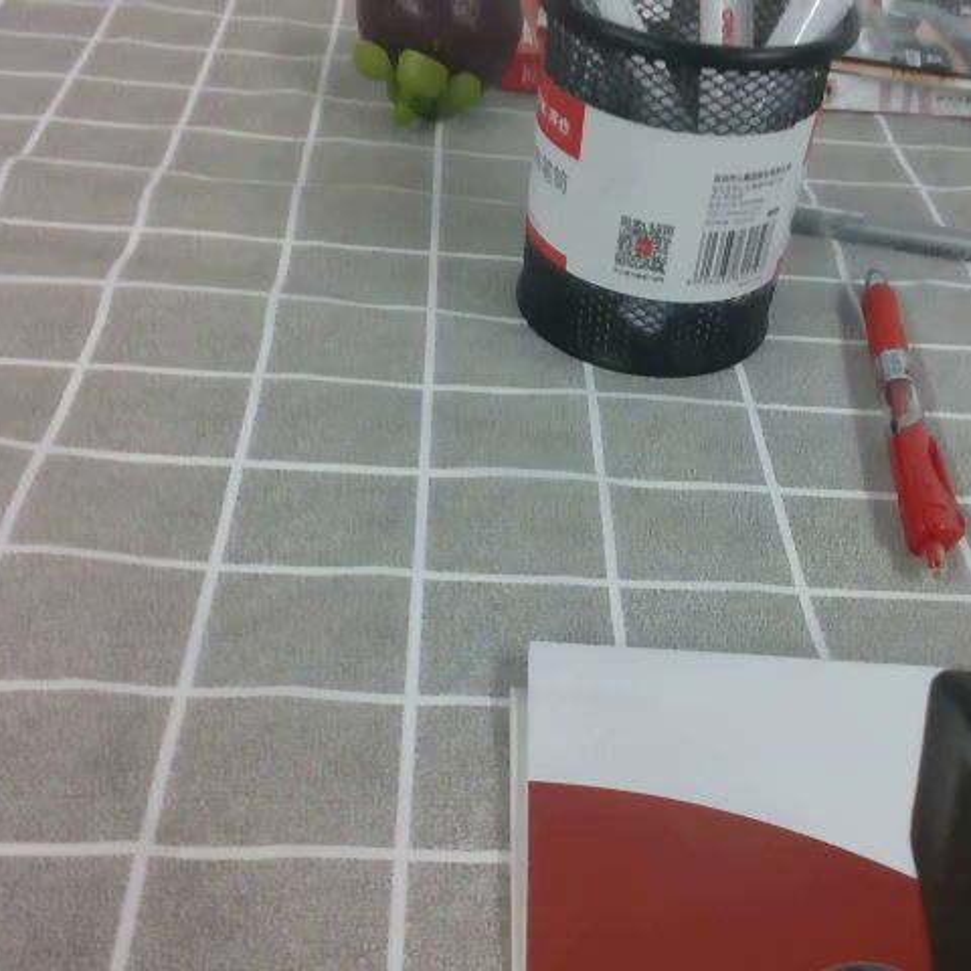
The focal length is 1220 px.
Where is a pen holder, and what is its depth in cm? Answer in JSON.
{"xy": [672, 183], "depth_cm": 33.5}
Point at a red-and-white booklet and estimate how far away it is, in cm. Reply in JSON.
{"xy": [729, 812], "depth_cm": 25.2}
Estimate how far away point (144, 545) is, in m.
0.298
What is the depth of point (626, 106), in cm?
32.4
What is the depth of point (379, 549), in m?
0.305
